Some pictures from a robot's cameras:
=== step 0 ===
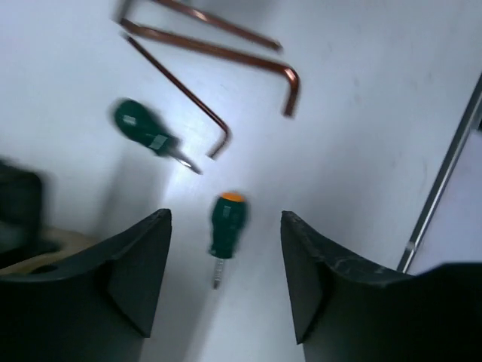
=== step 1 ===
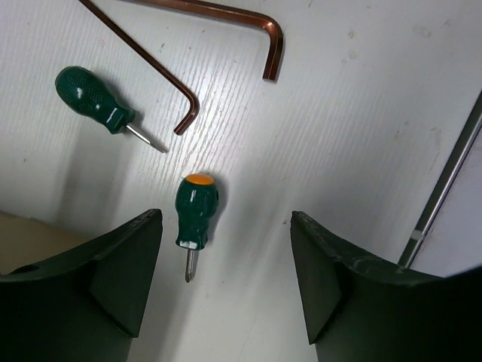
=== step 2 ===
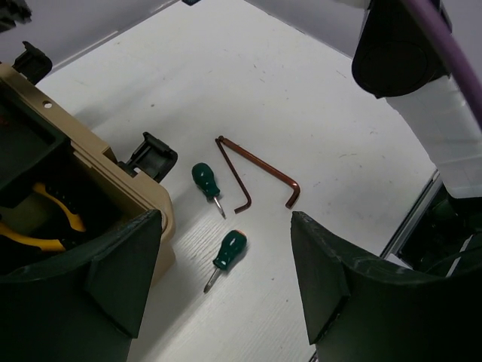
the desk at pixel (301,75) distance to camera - 62.7 cm
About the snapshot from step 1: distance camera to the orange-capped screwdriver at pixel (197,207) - 22.8 cm
